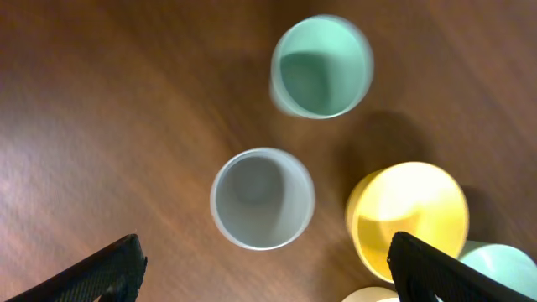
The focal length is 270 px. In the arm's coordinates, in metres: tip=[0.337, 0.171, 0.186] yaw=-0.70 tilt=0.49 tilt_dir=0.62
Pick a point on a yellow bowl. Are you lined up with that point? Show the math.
Yellow bowl: pixel (407, 197)
Going straight down, the gripper lands at: (244, 186)
Error right in the picture ≈ 0.188 m
Error up in the picture ≈ -0.015 m
Picture right, in the arm's axes = (cos(yaw), sin(yaw)) = (cos(-0.70), sin(-0.70)) = (0.765, -0.644)
Picture up, in the arm's axes = (-sin(yaw), cos(yaw)) = (0.644, 0.765)
Move = error right × picture right + error up × picture up = 0.188 × (0.765, -0.644) + (-0.015) × (0.644, 0.765) = (0.134, -0.133) m
Target = tip + move = (0.337, 0.171) + (0.134, -0.133) = (0.471, 0.038) m
Length of the move = √(0.134² + (-0.133)²) = 0.189 m
Lined up (within 0.02 m)? 0.189 ≥ 0.02, so no
